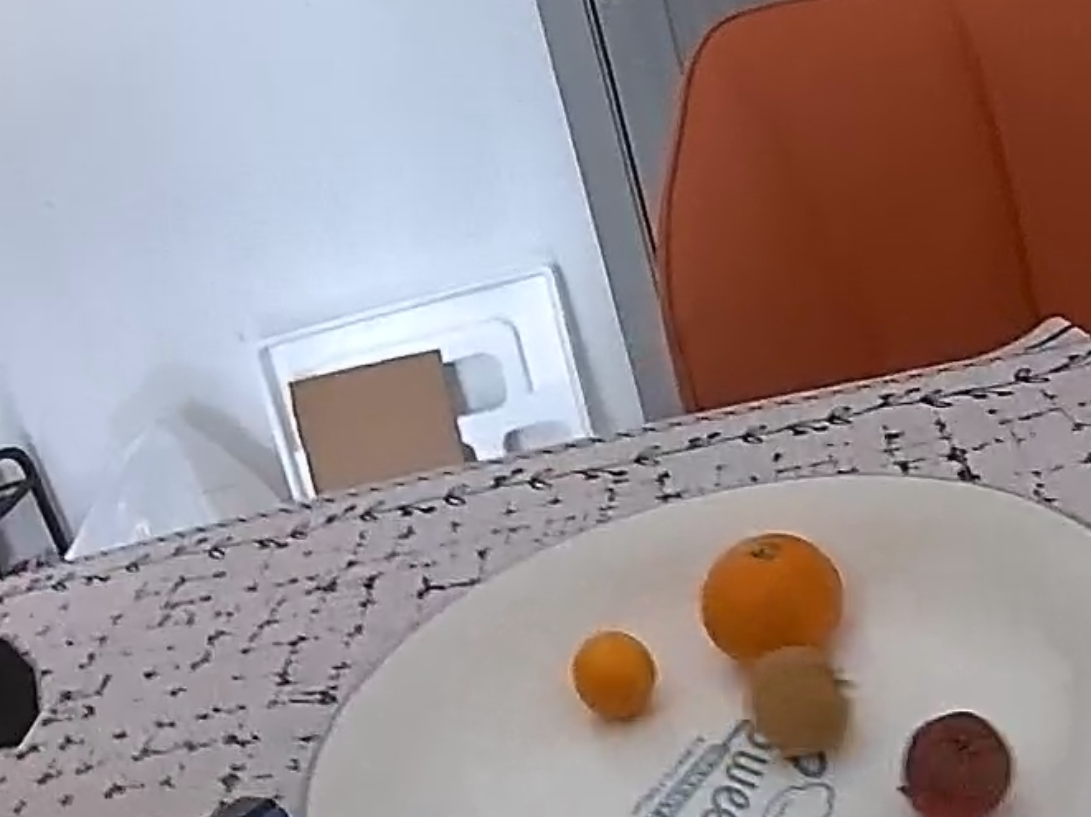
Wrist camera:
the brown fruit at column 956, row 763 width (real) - 0.025 meters
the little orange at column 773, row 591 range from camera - 0.327 meters
